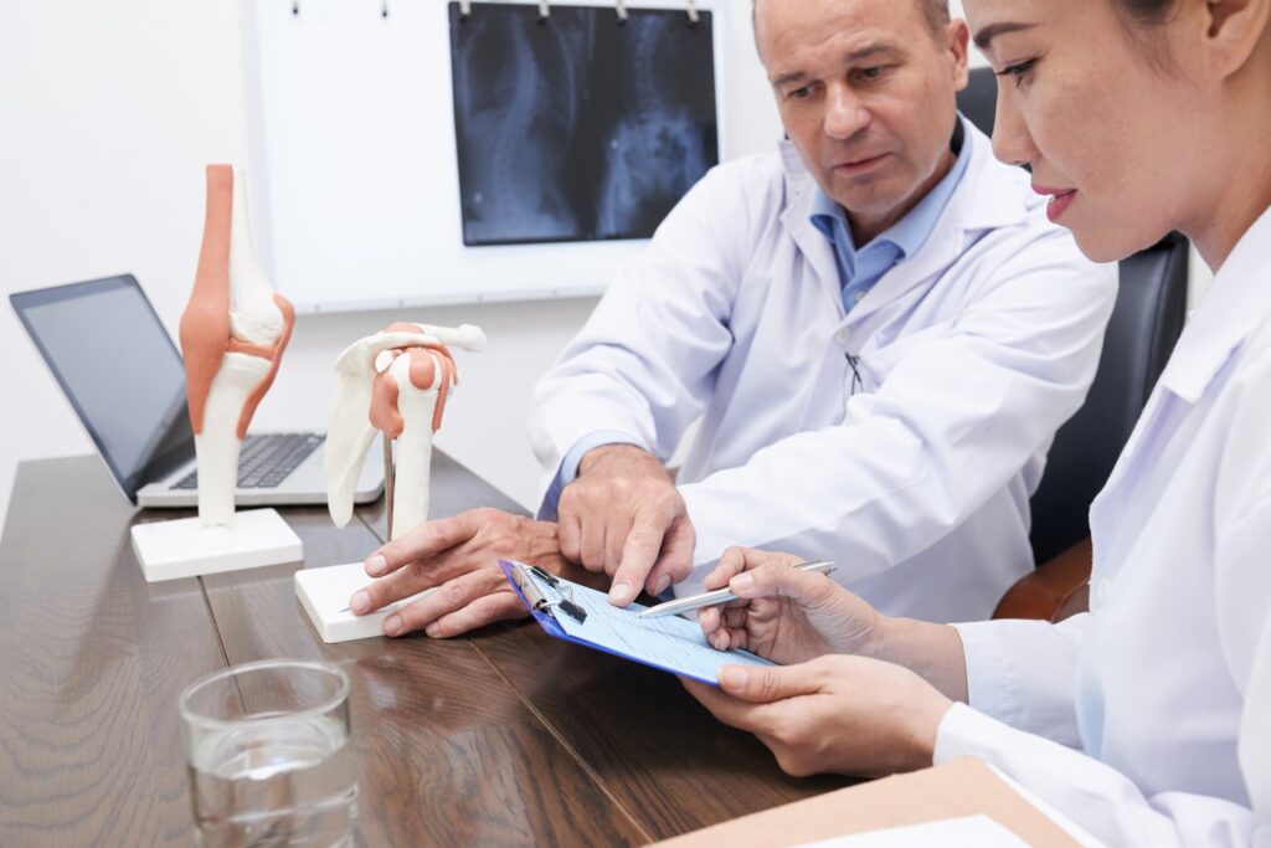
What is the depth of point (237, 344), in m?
1.088
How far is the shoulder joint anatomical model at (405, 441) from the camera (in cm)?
99.3
